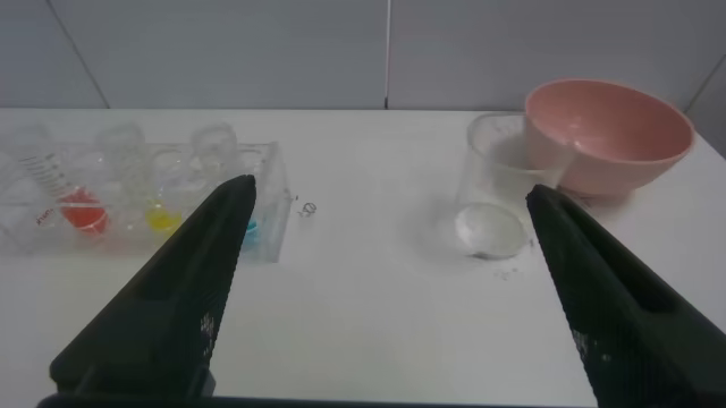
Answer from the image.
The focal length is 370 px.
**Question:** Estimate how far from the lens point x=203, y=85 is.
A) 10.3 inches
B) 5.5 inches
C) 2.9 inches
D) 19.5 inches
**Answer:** D

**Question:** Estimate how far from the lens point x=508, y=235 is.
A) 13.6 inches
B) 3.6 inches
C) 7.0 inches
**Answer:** A

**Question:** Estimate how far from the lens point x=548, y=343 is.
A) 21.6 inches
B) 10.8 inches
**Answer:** B

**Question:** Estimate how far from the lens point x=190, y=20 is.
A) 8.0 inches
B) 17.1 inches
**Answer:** B

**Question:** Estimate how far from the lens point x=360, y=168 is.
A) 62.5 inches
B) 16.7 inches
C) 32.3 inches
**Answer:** B

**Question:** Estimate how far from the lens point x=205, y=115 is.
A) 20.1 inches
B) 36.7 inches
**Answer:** A

